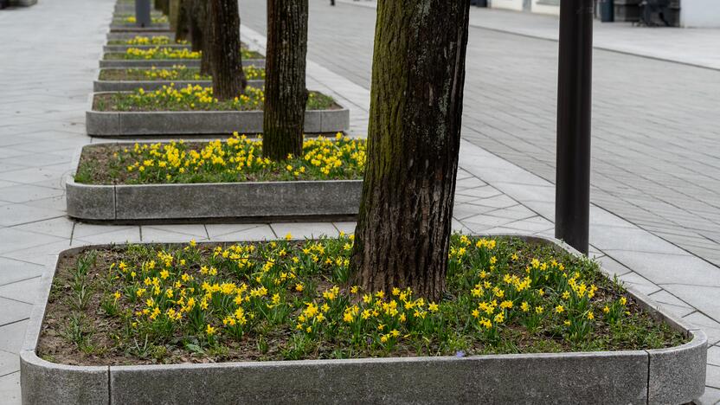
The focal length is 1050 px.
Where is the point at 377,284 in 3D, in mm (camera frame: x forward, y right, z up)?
(5051, 86, -395)

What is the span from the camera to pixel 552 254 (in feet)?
19.4

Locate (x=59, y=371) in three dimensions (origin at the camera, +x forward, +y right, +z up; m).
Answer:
(4.04, -1.16, -0.65)

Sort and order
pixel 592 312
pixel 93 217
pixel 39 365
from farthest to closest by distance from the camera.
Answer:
pixel 93 217 > pixel 592 312 > pixel 39 365

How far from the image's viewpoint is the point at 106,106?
1221 centimetres

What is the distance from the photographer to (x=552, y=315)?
4883 millimetres

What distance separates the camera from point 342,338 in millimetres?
4516

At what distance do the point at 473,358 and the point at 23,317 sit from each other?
8.73 ft

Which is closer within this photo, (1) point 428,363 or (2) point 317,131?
(1) point 428,363

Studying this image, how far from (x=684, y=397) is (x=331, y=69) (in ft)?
50.3

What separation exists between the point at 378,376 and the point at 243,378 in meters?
0.53

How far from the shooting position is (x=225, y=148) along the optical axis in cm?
884

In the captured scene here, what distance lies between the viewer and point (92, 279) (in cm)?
543

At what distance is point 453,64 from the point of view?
4.76 m

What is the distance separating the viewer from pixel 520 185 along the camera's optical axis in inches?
361

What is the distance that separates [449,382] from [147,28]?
21.0 m

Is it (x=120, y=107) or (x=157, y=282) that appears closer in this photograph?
(x=157, y=282)

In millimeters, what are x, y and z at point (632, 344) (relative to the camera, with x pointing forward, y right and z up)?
(4543, 1183, -619)

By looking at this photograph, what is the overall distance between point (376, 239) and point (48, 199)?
4.23m

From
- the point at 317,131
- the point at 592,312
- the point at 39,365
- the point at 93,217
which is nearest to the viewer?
the point at 39,365

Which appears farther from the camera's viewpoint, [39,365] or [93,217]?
[93,217]

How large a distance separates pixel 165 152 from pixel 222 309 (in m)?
3.99

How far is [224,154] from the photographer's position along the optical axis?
27.8ft
